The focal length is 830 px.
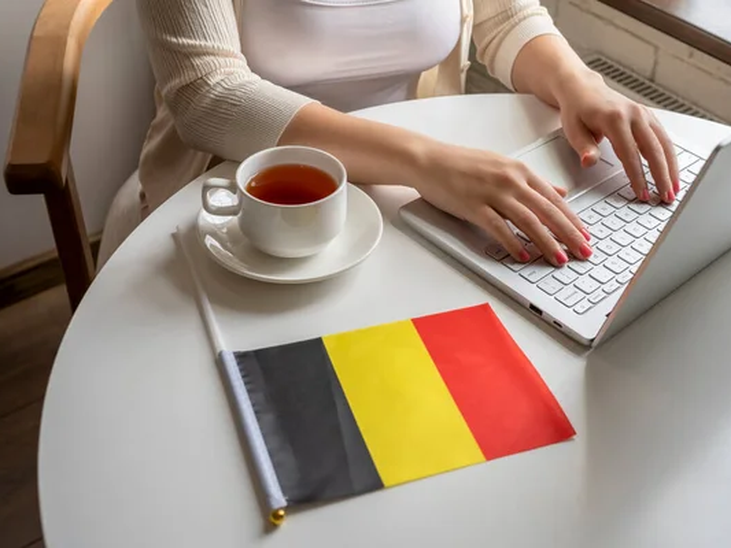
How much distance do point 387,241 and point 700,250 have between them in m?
0.29

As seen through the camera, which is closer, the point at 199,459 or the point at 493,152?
the point at 199,459

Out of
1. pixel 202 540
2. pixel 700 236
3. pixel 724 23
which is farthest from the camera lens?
pixel 724 23

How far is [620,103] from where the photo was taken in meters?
0.96

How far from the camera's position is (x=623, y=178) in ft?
3.02

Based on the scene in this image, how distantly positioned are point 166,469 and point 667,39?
1249 millimetres

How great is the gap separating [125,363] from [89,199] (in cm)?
115

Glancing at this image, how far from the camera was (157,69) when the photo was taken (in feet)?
3.16

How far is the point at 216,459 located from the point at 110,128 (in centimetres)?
123

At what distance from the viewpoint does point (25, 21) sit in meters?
1.47

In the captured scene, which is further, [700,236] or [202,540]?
[700,236]

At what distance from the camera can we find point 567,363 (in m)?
0.71

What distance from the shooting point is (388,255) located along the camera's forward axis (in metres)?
0.81

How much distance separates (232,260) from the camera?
773mm

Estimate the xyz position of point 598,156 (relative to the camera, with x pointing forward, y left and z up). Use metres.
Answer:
(0.93, -0.26, 0.13)

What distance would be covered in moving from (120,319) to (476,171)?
0.38m

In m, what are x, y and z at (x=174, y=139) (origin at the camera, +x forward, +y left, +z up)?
(1.08, 0.25, 0.18)

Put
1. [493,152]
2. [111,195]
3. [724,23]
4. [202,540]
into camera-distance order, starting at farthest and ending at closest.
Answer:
[111,195] > [724,23] > [493,152] > [202,540]

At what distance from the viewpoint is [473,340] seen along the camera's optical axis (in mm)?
726

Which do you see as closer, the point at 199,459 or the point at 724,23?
the point at 199,459

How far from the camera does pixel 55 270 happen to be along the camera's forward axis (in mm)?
1787

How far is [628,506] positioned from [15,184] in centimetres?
65

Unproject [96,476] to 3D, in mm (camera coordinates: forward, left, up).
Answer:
(605, 198, -149)
